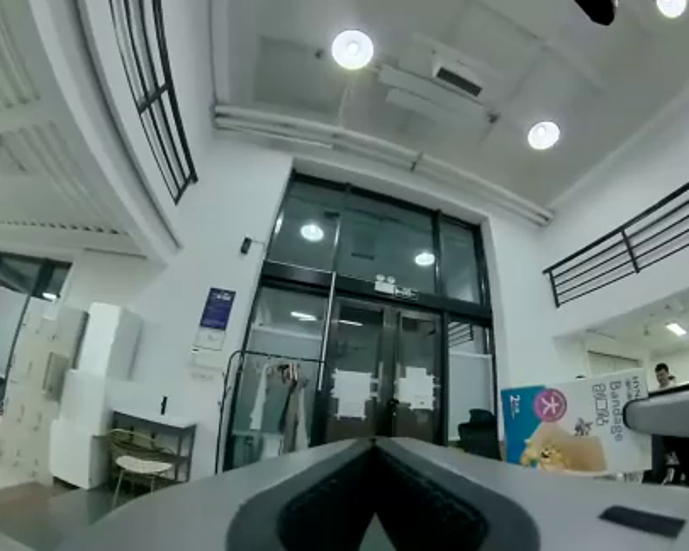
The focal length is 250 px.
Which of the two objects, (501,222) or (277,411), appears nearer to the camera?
(277,411)

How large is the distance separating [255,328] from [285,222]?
4.980ft

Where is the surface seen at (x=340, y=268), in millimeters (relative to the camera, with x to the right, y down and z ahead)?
(-58, -91, 3390)

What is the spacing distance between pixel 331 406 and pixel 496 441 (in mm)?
1718

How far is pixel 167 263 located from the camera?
2.597 meters

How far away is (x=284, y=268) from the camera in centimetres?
310.2

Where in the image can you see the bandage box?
(577, 426)

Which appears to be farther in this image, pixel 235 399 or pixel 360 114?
pixel 360 114

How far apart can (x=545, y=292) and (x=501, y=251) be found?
44.26 inches

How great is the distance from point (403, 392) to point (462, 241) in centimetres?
281.2

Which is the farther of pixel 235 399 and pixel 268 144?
pixel 268 144

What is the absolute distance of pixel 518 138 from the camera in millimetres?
3558

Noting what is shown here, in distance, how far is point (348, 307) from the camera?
3.137 meters

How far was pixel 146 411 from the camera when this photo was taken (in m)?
1.912

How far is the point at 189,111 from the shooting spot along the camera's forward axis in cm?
268.1

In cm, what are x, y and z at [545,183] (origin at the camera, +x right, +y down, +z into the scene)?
(378.4, -191.8, 403.4)

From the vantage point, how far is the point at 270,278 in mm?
3051

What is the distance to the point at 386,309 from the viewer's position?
127.39 inches
